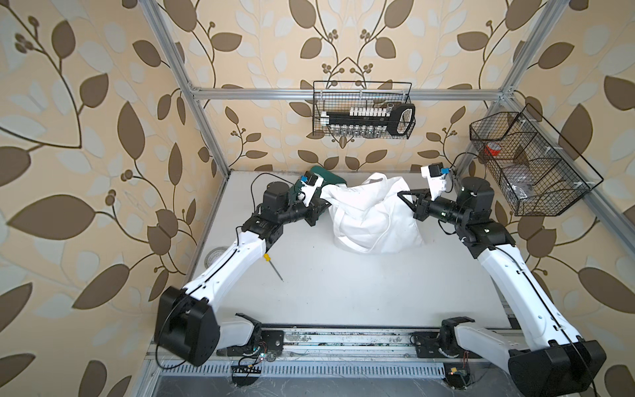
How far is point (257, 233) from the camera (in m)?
0.560
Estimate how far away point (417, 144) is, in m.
1.129
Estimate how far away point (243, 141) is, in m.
1.126
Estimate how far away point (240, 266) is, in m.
0.495
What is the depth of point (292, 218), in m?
0.658
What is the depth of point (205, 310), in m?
0.405
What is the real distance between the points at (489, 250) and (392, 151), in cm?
75.4
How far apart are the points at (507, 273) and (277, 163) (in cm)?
101.2
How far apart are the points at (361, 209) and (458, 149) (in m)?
0.703
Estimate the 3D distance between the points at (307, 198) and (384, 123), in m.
0.412
